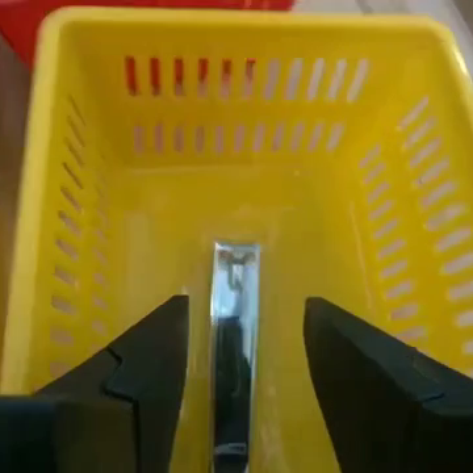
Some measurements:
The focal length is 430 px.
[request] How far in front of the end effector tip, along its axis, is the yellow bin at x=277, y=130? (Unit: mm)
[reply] 53mm
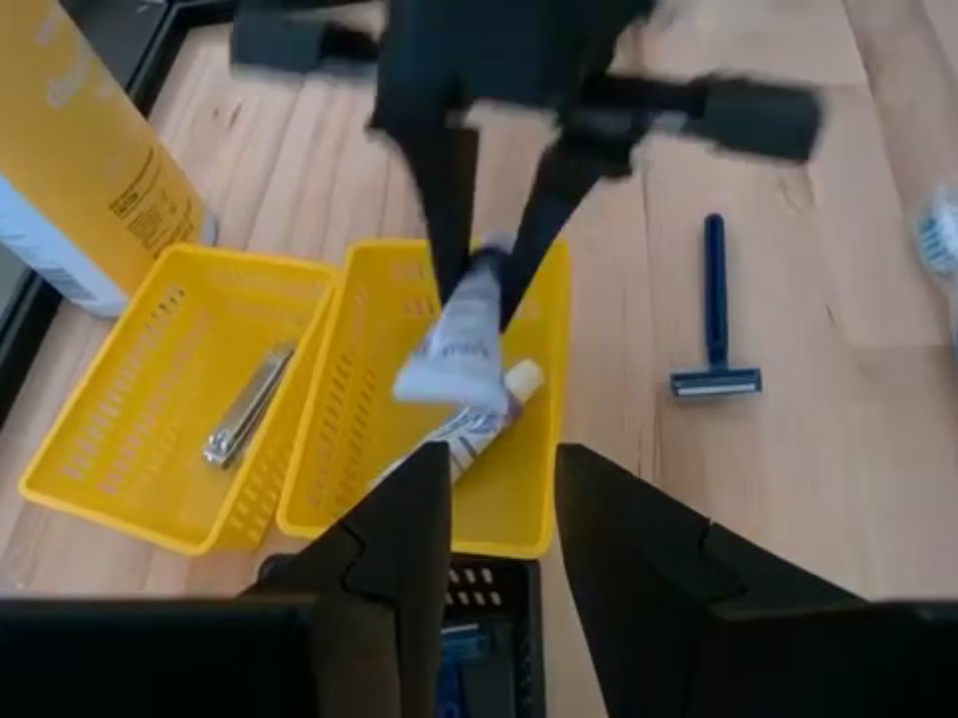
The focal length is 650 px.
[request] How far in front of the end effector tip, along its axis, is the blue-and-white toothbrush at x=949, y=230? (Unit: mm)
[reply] 225mm
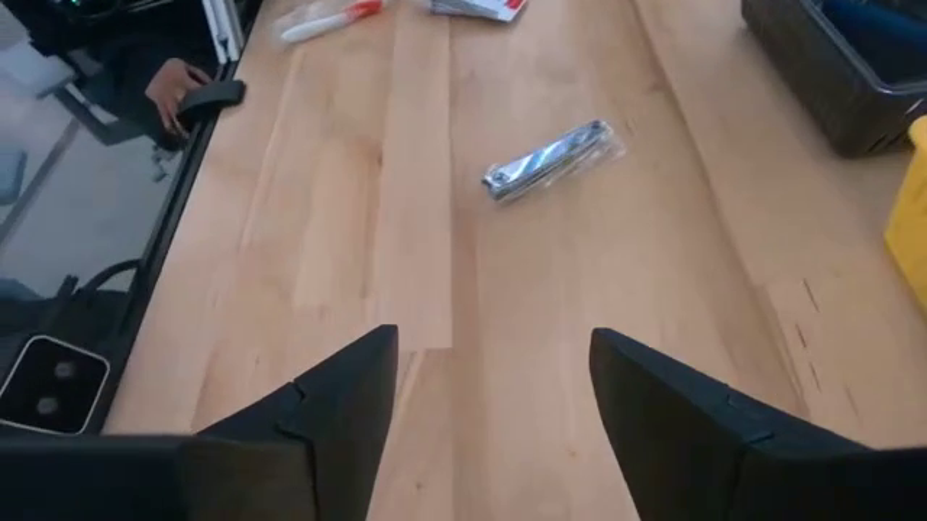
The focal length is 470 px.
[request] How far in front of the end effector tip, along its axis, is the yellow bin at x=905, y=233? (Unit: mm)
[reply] 85mm
